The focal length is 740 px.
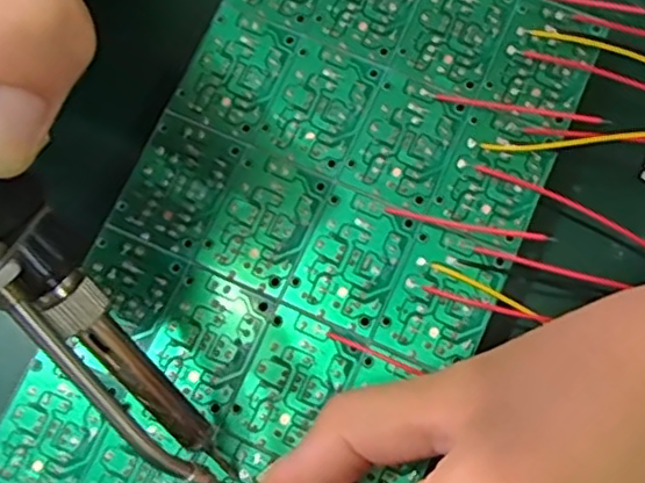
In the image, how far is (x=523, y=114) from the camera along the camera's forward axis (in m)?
0.192

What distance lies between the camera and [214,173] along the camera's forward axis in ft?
0.660

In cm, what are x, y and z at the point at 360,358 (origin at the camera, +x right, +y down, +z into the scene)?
(1.0, 3.0, 18.7)

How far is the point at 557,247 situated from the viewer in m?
0.204

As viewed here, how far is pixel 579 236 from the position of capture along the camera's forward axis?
0.661 ft

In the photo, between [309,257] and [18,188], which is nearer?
[18,188]

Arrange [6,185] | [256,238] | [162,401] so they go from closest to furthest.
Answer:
1. [6,185]
2. [162,401]
3. [256,238]

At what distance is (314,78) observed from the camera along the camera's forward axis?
20.3 cm

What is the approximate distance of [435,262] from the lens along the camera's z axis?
0.189m

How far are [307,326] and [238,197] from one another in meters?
0.039

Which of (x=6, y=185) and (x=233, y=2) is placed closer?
(x=6, y=185)

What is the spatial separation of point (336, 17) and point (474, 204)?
66 mm

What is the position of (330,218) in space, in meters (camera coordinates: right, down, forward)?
(0.002, -0.006, 0.195)

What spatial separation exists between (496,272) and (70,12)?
0.375ft

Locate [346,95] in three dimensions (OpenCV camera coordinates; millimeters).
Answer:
(7, -40, 201)

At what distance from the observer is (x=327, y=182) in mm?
197

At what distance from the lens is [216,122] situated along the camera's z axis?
0.204 meters

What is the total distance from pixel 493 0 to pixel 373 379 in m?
0.108

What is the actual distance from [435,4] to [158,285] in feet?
0.351

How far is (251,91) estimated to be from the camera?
20.4cm

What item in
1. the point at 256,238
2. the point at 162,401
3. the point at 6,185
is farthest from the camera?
the point at 256,238

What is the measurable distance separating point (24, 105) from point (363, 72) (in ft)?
0.311

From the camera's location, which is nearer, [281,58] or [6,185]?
[6,185]
